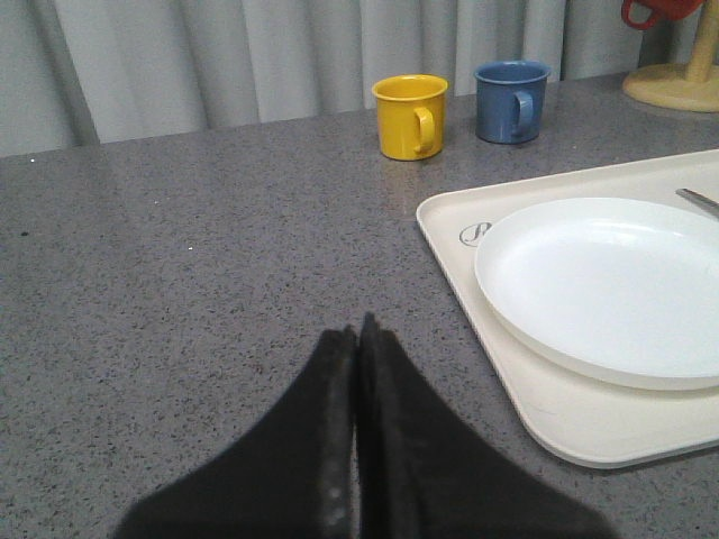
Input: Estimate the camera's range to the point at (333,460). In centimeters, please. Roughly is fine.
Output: approximately 7 cm
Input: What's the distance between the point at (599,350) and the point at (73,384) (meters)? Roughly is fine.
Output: approximately 0.31 m
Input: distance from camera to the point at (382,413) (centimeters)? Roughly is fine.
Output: approximately 8 cm
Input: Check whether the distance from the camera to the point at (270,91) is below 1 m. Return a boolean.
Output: true
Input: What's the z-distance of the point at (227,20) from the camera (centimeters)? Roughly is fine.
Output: approximately 64 cm
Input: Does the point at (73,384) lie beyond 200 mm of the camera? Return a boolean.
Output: true
